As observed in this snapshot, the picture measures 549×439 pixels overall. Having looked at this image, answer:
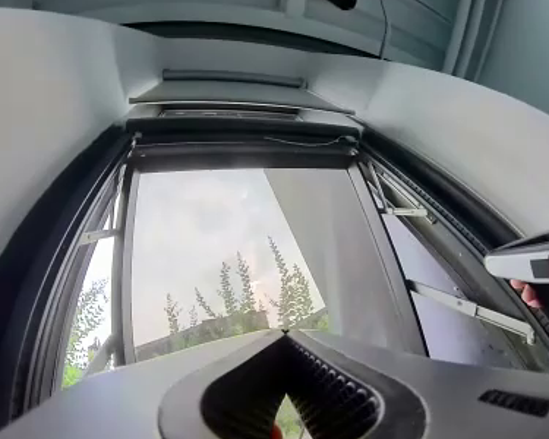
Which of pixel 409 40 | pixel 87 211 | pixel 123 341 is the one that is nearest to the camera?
pixel 87 211

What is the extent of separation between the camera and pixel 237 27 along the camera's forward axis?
3.178 feet

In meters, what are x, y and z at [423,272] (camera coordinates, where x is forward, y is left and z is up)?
(0.485, -0.377, -0.137)

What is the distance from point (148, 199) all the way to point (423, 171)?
68.7cm

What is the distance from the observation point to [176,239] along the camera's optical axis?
1.632 feet

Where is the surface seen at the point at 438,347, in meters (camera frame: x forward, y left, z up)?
(0.438, -0.417, -0.333)

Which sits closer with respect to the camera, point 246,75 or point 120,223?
point 120,223

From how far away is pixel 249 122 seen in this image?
57.4 cm

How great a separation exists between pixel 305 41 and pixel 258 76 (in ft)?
1.302

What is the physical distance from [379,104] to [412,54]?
4.451 ft

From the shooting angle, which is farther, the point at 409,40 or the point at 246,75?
the point at 409,40

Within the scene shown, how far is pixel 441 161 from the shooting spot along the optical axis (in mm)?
456

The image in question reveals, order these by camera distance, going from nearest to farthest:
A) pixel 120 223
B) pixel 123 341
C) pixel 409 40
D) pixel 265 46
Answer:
pixel 123 341 → pixel 120 223 → pixel 265 46 → pixel 409 40

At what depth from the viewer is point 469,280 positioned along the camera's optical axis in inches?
14.49

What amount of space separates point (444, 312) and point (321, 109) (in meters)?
0.708

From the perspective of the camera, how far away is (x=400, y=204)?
54.6 centimetres

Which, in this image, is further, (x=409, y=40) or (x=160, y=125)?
(x=409, y=40)

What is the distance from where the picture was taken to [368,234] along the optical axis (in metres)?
0.595

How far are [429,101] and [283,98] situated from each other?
0.535m

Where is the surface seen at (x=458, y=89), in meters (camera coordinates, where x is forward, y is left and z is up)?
(0.370, -0.418, 0.302)

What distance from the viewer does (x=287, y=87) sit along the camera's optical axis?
1.109m

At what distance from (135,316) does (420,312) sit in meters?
0.658

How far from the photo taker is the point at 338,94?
0.843 meters
